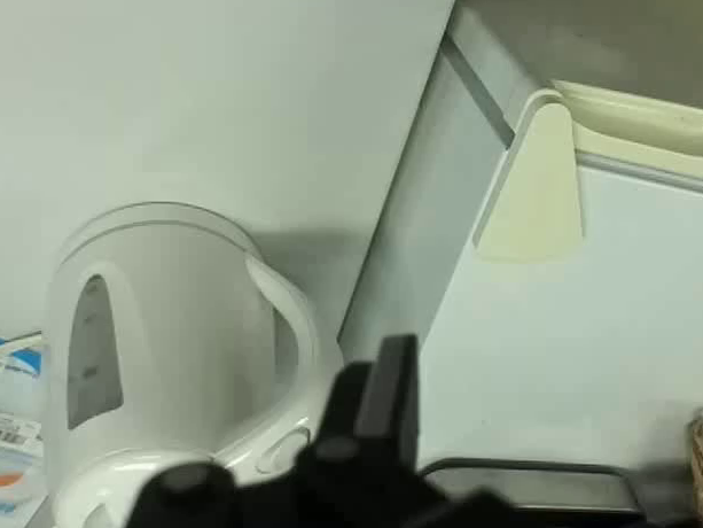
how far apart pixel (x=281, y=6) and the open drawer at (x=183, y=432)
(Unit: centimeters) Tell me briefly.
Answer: I'd need a view that shows the open drawer, and this one doesn't.
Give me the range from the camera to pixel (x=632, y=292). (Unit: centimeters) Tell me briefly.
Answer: Roughly 60.2cm.
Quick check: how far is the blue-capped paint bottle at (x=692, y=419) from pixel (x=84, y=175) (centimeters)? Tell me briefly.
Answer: I don't see a blue-capped paint bottle.
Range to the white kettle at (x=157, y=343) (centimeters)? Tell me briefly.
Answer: About 55.2cm.
